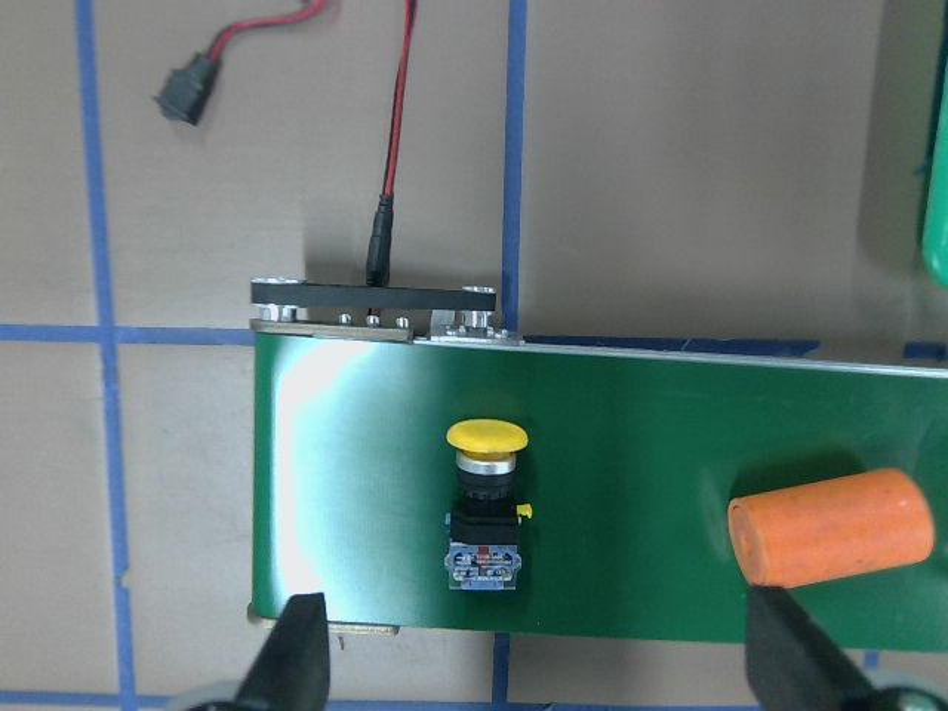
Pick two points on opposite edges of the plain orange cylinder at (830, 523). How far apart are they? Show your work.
Physical size ≈ 4.5 cm
Opposite edges: (822, 482), (841, 576)
Size in pixels = √((841 - 822)² + (576 - 482)²) = 96 px
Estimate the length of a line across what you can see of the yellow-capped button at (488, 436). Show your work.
Physical size ≈ 4.0 cm
Opposite edges: (446, 436), (526, 436)
Size in pixels = 526 - 446 = 80 px
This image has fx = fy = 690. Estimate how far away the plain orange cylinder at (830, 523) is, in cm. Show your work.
Depth = focal length · physical size / size in pixels = 690 · 4.5 / 96 = 32.3 cm
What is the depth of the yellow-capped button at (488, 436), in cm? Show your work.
Depth = focal length · physical size / size in pixels = 690 · 4.0 / 80 = 34.5 cm
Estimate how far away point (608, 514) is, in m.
0.349
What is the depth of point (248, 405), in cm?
41.5
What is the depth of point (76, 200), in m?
0.396
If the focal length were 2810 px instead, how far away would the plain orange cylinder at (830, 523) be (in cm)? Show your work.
Depth = focal length · physical size / size in pixels = 2810 · 4.5 / 96 = 131.7 cm
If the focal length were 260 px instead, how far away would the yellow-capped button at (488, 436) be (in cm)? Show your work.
Depth = focal length · physical size / size in pixels = 260 · 4.0 / 80 = 13.0 cm
